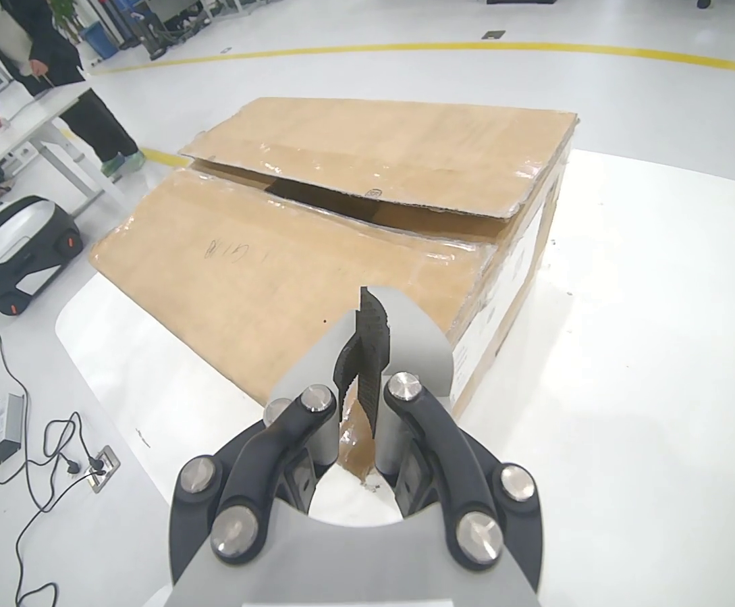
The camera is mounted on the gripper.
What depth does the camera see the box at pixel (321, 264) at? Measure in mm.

Depth: 174mm.

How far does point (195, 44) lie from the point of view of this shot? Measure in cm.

372.0cm, roughly.

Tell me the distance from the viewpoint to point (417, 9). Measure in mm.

The camera is 2436mm from point (417, 9).

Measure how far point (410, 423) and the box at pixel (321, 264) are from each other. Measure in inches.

Around 4.4in, point to point.

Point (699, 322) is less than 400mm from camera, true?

yes

